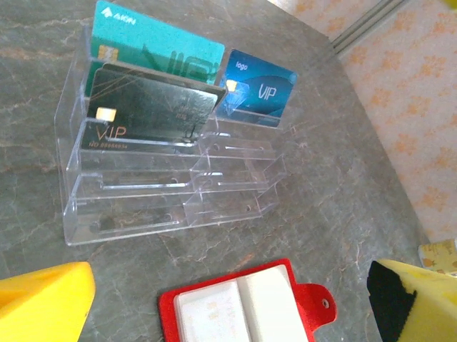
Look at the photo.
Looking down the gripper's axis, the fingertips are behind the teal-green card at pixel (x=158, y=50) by 0.127 m.
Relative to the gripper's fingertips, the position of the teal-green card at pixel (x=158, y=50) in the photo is higher.
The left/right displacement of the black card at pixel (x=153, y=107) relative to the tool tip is 0.050 m to the left.
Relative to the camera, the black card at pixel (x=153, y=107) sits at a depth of 0.184 m.
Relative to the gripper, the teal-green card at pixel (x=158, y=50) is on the left.
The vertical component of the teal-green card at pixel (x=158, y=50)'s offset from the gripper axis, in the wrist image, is 0.064 m up.
